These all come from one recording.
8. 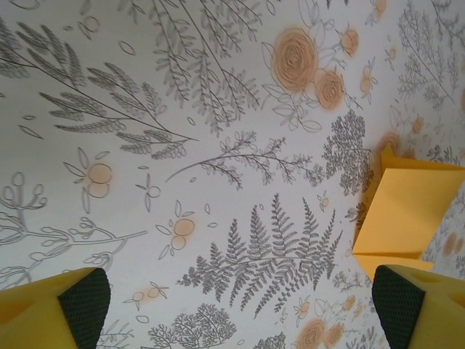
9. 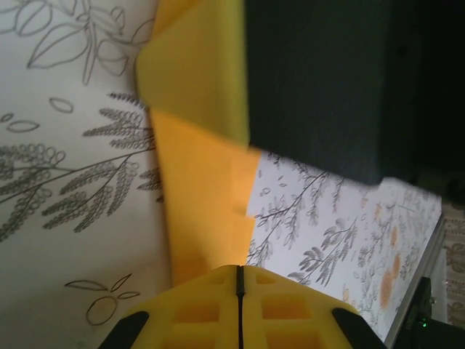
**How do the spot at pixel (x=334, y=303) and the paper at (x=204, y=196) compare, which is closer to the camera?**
the spot at pixel (x=334, y=303)

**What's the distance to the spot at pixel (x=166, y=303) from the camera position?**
approx. 6.7cm

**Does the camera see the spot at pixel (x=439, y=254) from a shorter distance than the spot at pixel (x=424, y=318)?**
no

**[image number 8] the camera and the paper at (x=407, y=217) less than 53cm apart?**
yes

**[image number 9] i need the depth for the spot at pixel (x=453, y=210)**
approx. 55.4cm

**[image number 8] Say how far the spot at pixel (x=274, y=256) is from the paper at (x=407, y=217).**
approx. 14.6cm

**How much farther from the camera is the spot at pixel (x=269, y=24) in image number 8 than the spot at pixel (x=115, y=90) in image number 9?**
8.9cm

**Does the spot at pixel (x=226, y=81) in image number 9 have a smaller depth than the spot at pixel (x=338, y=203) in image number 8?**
yes

